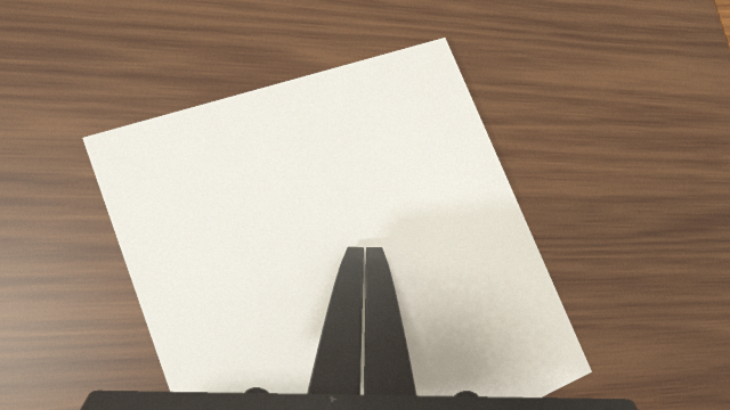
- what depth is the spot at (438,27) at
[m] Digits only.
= 0.203
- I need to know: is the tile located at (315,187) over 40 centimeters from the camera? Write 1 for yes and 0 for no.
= 0
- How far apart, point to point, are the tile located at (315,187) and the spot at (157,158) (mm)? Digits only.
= 43
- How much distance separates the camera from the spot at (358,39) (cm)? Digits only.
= 19.5
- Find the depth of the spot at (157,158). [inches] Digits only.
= 6.7
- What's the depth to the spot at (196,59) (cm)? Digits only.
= 18.1
